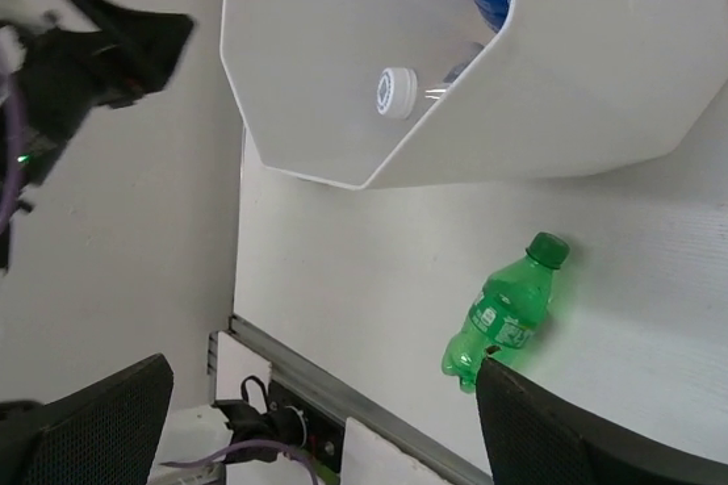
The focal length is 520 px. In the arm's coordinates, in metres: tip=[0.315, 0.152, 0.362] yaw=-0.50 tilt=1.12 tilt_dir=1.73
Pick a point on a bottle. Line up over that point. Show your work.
Bottle: pixel (509, 309)
Going straight down, the gripper lands at: (716, 301)
Gap right in the picture ≈ -0.133 m
Gap up in the picture ≈ -0.013 m
Picture right, in the arm's axes = (cos(yaw), sin(yaw)) = (cos(-0.50), sin(-0.50)) = (0.878, -0.479)
Picture up, in the arm's axes = (-sin(yaw), cos(yaw)) = (0.479, 0.878)
Move = gap right × picture right + gap up × picture up = -0.133 × (0.878, -0.479) + (-0.013) × (0.479, 0.878) = (-0.123, 0.052) m
Goal = tip + move = (0.315, 0.152) + (-0.123, 0.052) = (0.192, 0.204) m
Distance to move = √((-0.123)² + 0.052²) = 0.134 m
Already lined up (within 0.02 m)? 0.134 ≥ 0.02, so no
